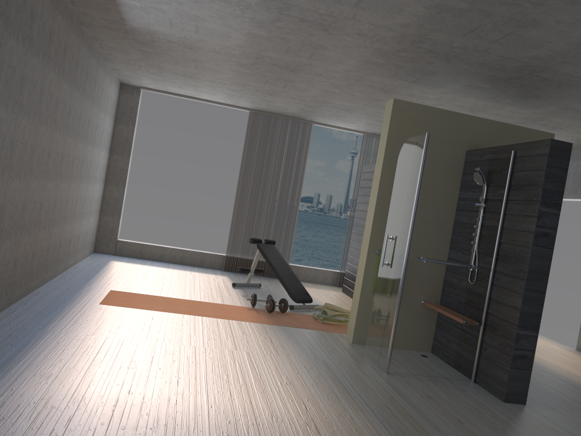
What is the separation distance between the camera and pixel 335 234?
126ft

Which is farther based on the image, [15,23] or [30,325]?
[30,325]

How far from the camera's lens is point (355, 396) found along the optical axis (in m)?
3.62

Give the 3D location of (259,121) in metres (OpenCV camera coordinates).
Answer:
(-0.52, -1.63, 8.48)

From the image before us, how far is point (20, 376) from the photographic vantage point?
3020 millimetres

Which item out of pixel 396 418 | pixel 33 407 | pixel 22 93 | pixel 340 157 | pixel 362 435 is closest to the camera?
pixel 33 407

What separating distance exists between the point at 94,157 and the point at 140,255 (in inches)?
78.7

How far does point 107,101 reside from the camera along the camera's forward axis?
7242mm

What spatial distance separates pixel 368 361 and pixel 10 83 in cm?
367

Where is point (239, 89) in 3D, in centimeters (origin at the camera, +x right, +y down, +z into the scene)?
(-72, -180, 708)

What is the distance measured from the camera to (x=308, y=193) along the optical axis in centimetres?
3921

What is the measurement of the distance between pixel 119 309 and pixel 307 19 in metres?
3.20

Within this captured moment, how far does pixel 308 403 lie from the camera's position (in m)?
3.35

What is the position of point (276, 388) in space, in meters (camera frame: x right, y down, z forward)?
(-0.10, 1.19, 3.52)

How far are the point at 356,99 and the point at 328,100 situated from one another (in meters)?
0.47

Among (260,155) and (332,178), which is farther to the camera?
(332,178)

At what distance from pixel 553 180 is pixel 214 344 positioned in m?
3.09

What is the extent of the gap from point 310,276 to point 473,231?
477 cm

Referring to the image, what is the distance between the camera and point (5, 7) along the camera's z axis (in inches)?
131

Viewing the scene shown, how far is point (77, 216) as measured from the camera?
6507 mm

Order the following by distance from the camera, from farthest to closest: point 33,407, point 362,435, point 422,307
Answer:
point 422,307 > point 362,435 > point 33,407

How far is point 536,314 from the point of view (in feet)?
13.3
